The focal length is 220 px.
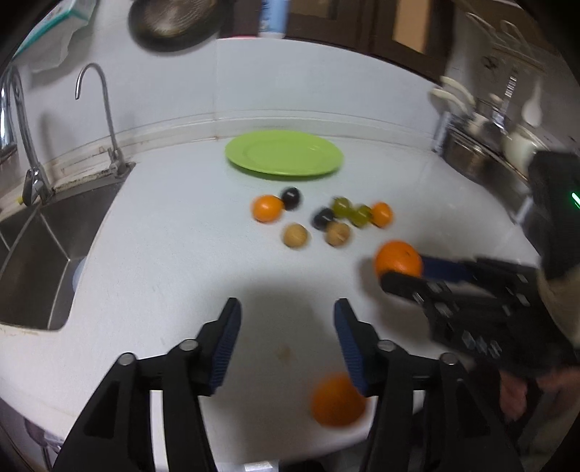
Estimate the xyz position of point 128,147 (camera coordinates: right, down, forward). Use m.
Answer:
(-0.377, -0.236, 0.392)

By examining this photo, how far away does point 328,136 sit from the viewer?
0.52 meters

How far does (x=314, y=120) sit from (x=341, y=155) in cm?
17.5

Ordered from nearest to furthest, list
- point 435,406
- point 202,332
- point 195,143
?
point 435,406 → point 202,332 → point 195,143

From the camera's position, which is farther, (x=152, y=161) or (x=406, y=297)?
(x=152, y=161)

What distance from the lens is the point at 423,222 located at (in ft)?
0.98

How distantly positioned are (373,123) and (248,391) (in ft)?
2.14

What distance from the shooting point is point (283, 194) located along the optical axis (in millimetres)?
270

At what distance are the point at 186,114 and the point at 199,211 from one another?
1.015ft

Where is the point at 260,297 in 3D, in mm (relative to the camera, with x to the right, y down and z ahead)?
(-23, 45, 192)

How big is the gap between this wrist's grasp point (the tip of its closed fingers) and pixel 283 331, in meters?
0.05

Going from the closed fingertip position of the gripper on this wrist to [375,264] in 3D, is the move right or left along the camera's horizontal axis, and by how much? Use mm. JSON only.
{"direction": "right", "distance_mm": 69}

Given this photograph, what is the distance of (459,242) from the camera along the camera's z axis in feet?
0.91

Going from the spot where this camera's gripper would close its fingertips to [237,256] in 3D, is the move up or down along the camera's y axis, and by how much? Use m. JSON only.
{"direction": "up", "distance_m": 0.024}

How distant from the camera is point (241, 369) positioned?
146 millimetres

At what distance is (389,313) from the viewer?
0.19 metres

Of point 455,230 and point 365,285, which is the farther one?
point 455,230

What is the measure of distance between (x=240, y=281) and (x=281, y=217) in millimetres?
102

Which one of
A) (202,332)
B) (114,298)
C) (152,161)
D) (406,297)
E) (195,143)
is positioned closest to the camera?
(202,332)

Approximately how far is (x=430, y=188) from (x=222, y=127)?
0.48m

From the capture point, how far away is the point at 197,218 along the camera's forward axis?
25.8cm

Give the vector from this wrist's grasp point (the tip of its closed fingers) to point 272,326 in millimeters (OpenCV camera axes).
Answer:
(-12, 30, 43)

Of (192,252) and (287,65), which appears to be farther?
(287,65)

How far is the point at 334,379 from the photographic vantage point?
11.9 cm

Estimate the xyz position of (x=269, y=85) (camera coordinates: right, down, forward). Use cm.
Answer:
(-4.0, -36.1, 40.7)

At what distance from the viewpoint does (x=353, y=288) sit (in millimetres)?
206

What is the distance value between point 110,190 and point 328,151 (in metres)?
0.43
